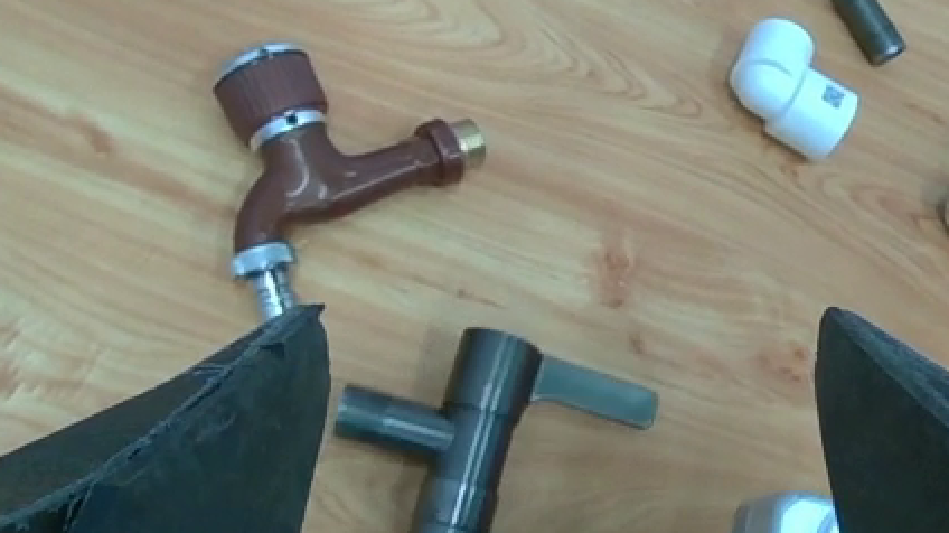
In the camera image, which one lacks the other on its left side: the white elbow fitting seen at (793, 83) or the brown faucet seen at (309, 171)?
The brown faucet
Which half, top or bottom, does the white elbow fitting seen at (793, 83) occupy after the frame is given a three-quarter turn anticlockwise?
Bottom
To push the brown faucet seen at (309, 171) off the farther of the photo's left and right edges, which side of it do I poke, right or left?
Left
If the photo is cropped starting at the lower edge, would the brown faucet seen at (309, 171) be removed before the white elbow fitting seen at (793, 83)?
Yes
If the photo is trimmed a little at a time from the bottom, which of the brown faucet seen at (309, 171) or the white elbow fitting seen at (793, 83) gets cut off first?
The brown faucet
